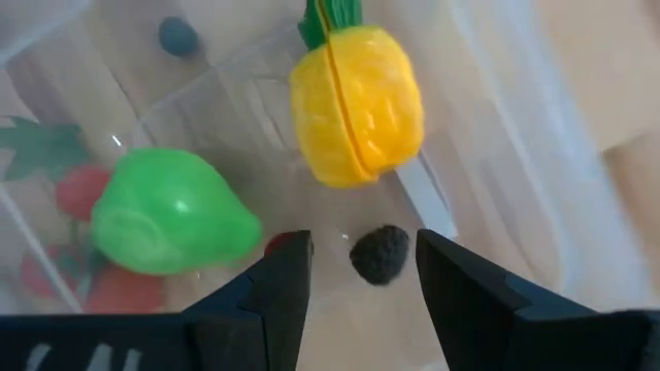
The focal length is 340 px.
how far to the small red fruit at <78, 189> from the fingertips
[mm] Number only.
145

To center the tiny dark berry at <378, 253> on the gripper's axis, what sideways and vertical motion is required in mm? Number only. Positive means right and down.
(10, 24)

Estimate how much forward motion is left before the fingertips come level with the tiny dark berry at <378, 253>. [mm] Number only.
35

